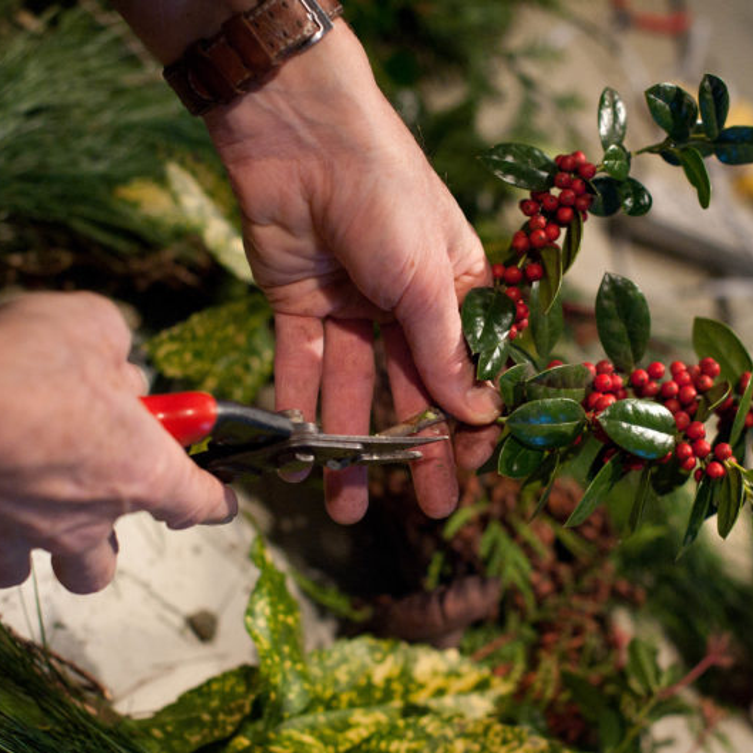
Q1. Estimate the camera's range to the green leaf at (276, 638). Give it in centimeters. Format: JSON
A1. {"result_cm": 41.0}

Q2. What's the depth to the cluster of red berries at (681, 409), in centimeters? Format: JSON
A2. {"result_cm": 37.2}

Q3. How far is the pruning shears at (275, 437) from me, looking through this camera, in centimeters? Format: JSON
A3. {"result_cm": 33.8}

